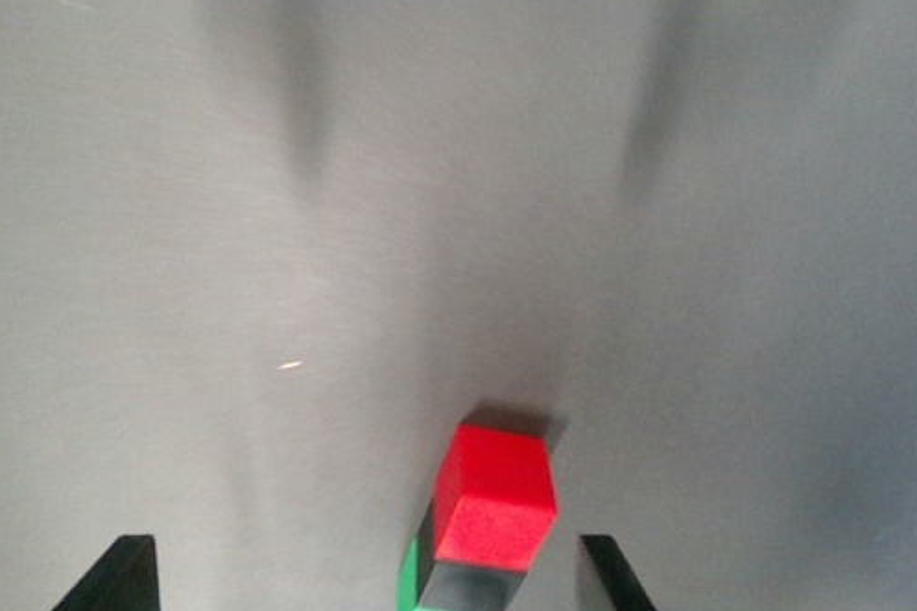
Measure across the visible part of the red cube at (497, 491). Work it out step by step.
True span ≈ 4.7 cm
Edge pixels: (485, 565), (507, 432)
Span in pixels = √((507 − 485)² + (565 − 432)²) = 135 px
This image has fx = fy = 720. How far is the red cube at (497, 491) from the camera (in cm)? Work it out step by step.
Depth = focal length × true span / span in pixels = 720 × 4.7 / 135 = 25.1 cm
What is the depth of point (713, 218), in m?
0.214
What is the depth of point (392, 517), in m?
0.288
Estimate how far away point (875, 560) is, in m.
0.302
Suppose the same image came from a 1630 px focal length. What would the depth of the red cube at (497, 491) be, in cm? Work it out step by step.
Depth = focal length × true span / span in pixels = 1630 × 4.7 / 135 = 56.7 cm
